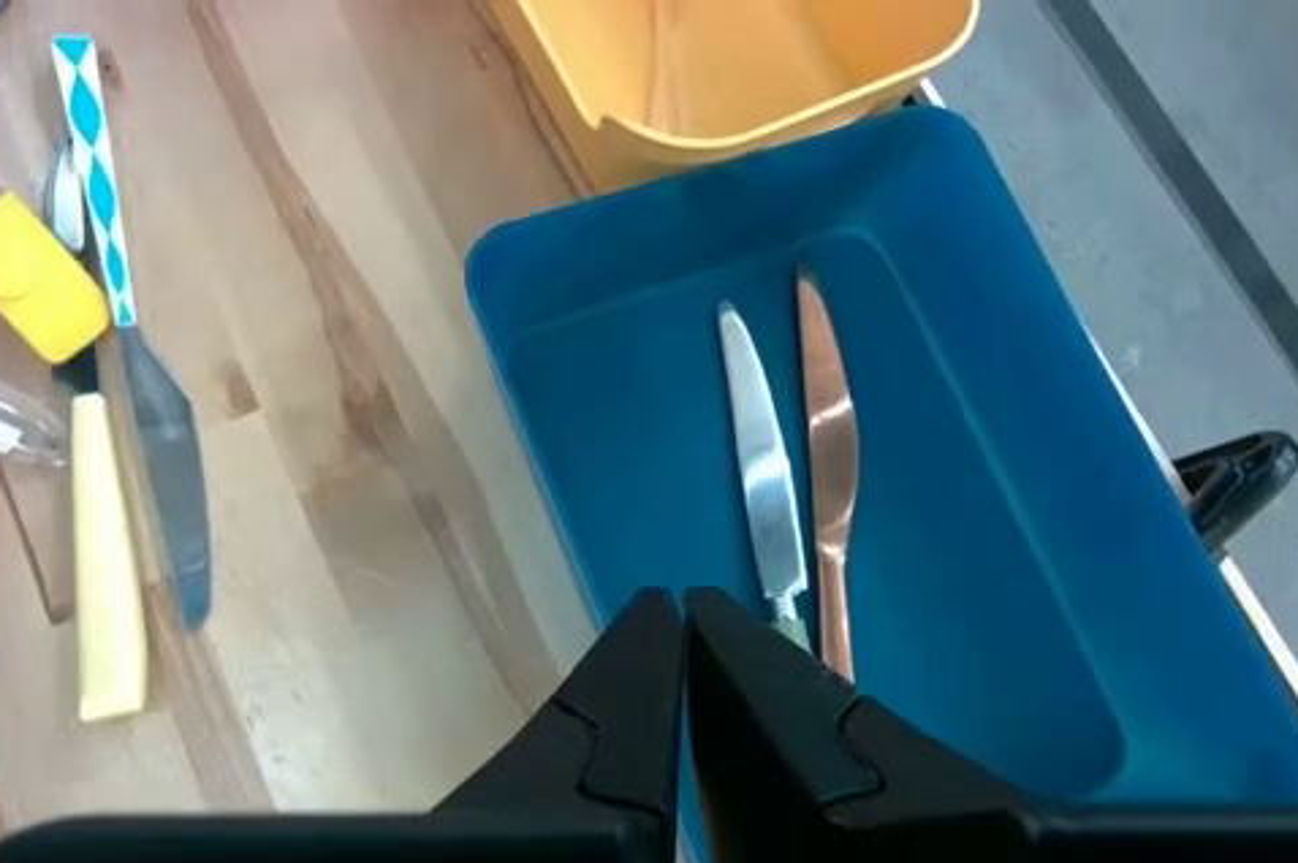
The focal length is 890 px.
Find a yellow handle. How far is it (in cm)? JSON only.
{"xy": [107, 571], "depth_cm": 28.4}
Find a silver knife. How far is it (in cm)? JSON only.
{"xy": [764, 462], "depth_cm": 32.5}
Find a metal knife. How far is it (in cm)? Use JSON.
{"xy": [156, 392], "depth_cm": 30.8}
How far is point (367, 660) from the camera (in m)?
0.29
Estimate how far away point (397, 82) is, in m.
0.35
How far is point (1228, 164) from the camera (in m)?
1.50
